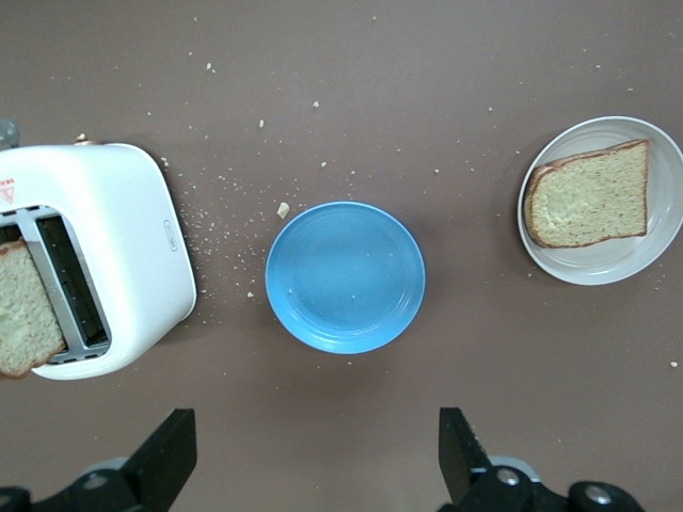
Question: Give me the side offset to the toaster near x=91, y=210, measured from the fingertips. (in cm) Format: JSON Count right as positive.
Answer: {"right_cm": -21.5}

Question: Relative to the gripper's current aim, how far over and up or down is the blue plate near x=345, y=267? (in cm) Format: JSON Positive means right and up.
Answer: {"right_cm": 1.0, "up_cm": 2.2}

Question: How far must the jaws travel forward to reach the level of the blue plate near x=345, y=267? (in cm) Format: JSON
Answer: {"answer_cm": 36.7}

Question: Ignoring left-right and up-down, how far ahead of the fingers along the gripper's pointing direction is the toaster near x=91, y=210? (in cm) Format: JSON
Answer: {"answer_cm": 20.8}

